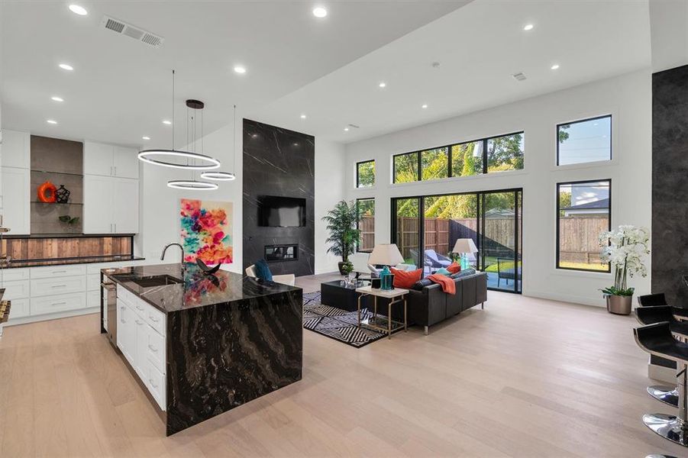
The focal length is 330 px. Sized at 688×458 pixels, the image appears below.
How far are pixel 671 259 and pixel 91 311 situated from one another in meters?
7.82

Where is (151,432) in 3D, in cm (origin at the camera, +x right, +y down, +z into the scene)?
(-138, 146, 237)

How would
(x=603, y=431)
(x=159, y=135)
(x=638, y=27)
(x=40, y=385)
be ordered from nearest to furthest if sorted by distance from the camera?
(x=603, y=431) < (x=40, y=385) < (x=638, y=27) < (x=159, y=135)

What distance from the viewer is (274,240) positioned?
8688 mm

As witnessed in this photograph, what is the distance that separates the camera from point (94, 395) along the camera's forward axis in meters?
2.88

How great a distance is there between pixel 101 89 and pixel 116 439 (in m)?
3.55

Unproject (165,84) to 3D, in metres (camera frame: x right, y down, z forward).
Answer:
(-1.94, -1.57, 3.58)

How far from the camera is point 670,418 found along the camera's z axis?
2.47 metres

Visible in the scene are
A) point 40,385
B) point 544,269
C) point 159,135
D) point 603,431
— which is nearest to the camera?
point 603,431

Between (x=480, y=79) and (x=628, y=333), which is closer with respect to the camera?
(x=628, y=333)

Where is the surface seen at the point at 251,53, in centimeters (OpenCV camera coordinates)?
(-84, -159, 298)

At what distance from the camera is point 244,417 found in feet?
8.34

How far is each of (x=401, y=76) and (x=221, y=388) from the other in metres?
5.26

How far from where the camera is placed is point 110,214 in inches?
237

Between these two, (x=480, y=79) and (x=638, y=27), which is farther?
(x=480, y=79)

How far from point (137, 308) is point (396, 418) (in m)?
2.39

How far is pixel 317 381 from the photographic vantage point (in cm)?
312

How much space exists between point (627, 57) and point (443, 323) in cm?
499

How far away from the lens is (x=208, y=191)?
7.32 meters

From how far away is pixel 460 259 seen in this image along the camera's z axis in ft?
24.9

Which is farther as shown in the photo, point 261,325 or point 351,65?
point 351,65

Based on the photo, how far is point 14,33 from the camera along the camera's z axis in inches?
105

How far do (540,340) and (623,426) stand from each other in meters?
1.89
